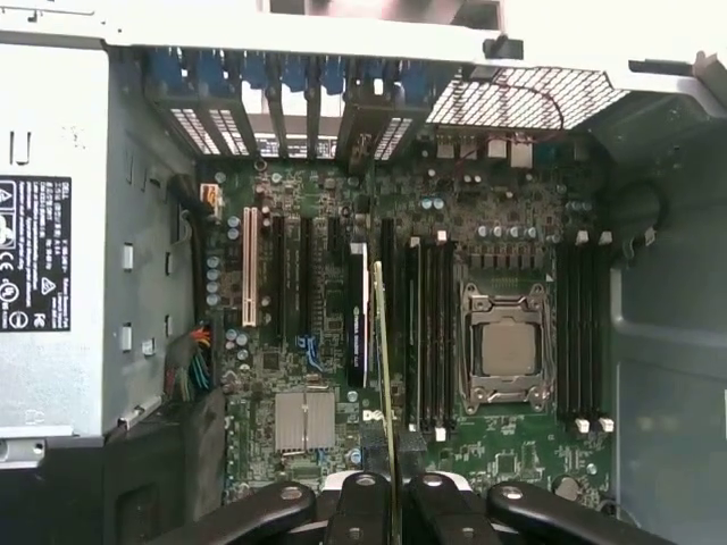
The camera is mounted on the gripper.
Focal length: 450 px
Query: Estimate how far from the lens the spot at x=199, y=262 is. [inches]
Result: roughly 12.9 inches
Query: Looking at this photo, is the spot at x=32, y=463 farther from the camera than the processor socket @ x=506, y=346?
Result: no
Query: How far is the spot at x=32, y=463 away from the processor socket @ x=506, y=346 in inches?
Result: roughly 11.9 inches
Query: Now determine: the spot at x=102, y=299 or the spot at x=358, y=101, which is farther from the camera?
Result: the spot at x=358, y=101
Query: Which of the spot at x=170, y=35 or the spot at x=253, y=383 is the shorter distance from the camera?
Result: the spot at x=170, y=35
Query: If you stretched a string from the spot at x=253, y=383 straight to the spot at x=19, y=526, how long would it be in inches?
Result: roughly 6.6 inches
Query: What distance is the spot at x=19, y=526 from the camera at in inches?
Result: roughly 7.1 inches
